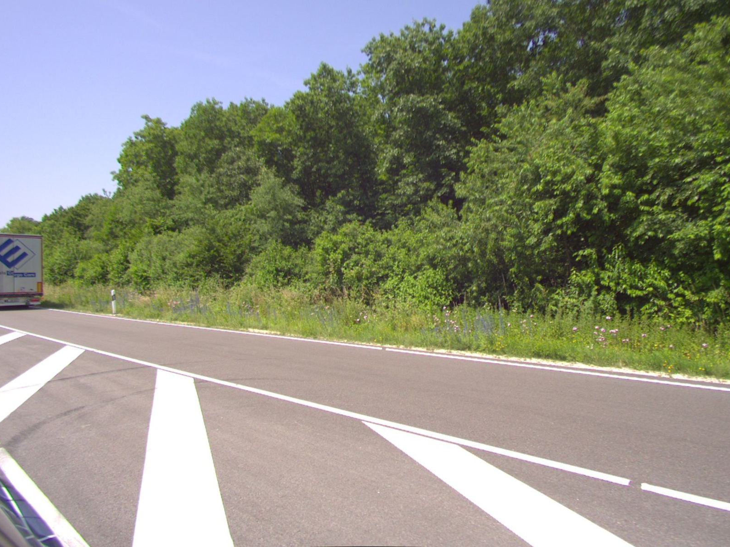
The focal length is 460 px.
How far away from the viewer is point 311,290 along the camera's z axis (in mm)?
19823

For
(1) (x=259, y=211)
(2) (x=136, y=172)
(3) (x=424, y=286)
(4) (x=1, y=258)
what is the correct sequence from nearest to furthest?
(3) (x=424, y=286) → (4) (x=1, y=258) → (1) (x=259, y=211) → (2) (x=136, y=172)

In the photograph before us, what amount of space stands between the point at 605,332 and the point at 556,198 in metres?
5.28

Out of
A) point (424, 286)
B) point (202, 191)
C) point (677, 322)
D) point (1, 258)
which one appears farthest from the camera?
point (202, 191)

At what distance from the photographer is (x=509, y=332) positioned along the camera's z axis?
10354mm

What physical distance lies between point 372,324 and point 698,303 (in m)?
8.04

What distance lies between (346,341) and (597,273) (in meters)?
6.57

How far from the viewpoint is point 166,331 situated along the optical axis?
13.7 meters

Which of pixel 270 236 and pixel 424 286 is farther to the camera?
pixel 270 236

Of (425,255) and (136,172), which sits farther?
(136,172)

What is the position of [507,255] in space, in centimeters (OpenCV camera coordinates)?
(409, -52, 1304)

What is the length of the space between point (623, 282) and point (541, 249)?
2.12 m

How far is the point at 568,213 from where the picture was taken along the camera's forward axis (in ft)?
39.6

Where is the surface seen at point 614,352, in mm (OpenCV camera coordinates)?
(4427, 1366, 8037)

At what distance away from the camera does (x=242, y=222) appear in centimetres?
2954

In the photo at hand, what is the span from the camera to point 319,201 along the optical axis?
45358 millimetres

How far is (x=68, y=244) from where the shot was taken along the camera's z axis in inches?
1628

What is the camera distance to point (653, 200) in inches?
427

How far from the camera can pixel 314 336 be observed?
1167 cm

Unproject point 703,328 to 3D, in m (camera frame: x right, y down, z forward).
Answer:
(7.68, 1.21, 10.25)

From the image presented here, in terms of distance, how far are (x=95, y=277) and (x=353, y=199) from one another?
21198 millimetres

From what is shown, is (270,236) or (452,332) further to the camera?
(270,236)

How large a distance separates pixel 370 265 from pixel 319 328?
3.64 meters
